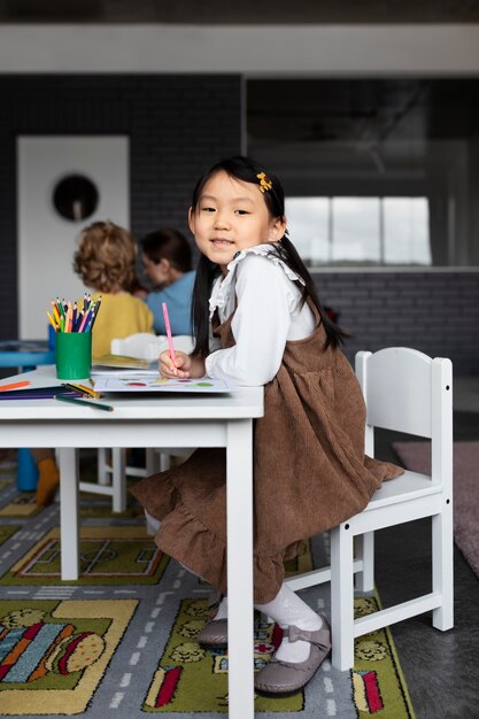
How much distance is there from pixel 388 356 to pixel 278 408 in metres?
0.42

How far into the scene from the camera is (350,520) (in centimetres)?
144

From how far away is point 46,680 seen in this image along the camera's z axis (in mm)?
1438

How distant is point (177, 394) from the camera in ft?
3.95

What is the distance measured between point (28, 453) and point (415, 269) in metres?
4.29

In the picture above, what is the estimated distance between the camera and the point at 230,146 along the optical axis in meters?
6.22

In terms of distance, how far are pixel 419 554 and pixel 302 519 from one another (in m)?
0.97

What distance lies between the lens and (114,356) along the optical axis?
2.06 meters

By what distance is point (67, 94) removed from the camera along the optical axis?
6.11 meters

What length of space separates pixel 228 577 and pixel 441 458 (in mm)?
612

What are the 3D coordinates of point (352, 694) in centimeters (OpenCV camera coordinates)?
(20, 59, 138)

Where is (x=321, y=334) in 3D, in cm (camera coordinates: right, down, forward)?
(15, -5, 147)

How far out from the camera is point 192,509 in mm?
1361

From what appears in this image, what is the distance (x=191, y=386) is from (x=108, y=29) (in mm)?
5625

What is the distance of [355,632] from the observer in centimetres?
149

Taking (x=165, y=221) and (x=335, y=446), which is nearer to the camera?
(x=335, y=446)

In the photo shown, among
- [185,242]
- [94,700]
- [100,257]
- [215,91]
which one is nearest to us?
[94,700]

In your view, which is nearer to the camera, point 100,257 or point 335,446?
point 335,446

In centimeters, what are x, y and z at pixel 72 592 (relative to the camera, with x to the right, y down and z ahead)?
(-40, 56, 189)

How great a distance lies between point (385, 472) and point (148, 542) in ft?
3.02

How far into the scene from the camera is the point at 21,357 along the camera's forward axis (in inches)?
103

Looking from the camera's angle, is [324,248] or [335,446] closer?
[335,446]

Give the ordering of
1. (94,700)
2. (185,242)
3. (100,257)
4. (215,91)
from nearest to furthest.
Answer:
1. (94,700)
2. (100,257)
3. (185,242)
4. (215,91)
